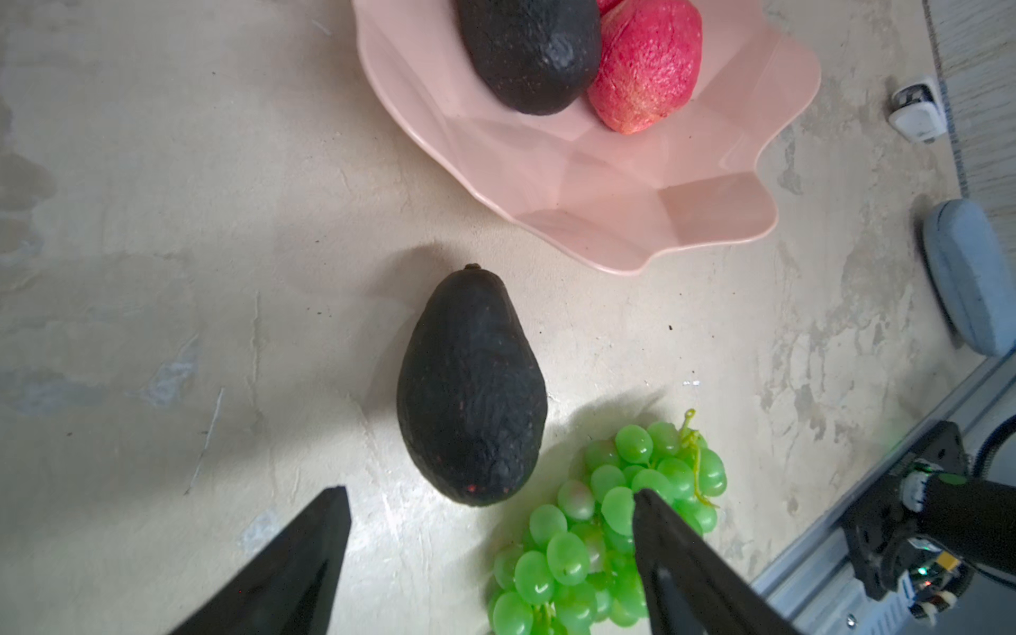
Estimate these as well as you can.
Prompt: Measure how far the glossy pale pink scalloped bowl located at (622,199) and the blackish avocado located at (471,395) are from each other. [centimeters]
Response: 13.1

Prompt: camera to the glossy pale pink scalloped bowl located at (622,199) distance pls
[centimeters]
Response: 19.2

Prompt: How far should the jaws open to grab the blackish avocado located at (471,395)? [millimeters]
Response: 58

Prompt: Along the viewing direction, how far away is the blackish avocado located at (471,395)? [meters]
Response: 0.131

